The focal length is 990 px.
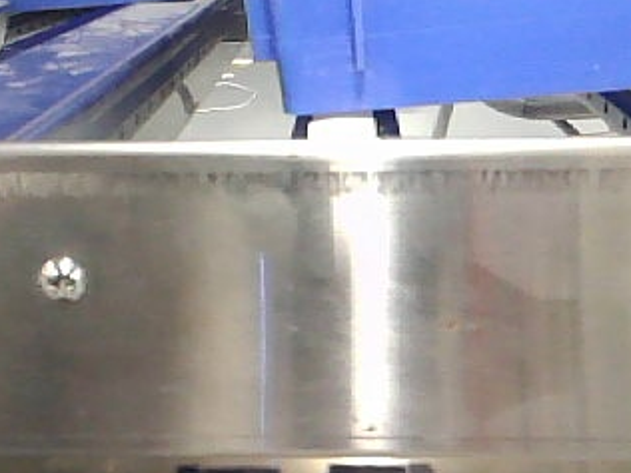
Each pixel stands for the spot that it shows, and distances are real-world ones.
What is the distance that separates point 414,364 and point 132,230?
66 millimetres

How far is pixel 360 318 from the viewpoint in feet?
0.681

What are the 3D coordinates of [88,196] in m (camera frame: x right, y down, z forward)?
(-0.048, -0.008, 0.206)

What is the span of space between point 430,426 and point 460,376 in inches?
0.48

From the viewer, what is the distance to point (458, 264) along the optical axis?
0.207 metres

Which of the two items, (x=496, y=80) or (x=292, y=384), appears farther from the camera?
(x=496, y=80)

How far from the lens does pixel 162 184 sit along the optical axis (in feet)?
0.687

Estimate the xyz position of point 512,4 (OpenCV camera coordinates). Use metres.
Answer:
(0.065, -0.077, 0.331)

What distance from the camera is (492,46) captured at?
1.106 ft

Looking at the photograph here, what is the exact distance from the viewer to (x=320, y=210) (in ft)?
0.689

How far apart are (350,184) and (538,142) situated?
4.0 centimetres

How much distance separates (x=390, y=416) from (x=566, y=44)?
0.170 meters

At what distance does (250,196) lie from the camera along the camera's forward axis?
8.31 inches

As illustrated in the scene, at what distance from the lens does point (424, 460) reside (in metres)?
0.184

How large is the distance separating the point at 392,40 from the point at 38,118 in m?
0.123

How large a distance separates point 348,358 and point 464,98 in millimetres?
162

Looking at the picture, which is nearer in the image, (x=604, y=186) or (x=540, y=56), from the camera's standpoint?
(x=604, y=186)

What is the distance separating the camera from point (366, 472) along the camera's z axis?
0.111 metres

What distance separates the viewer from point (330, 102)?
341 millimetres

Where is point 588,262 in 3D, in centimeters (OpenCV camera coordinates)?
(5.6, 0.5, 20.5)

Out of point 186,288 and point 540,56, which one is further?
point 540,56
